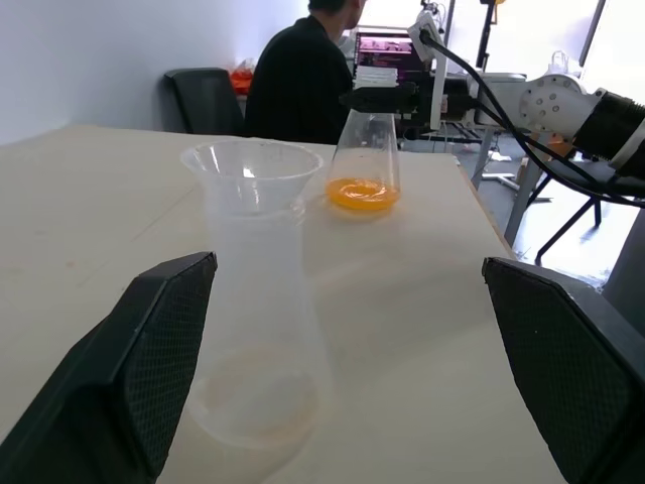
Question: real length of the orange liquid?
[A] 8 cm
[B] 15 cm
Answer: A

Question: Does the orange liquid surpass 2 cm in width?
[A] Yes
[B] No
Answer: A

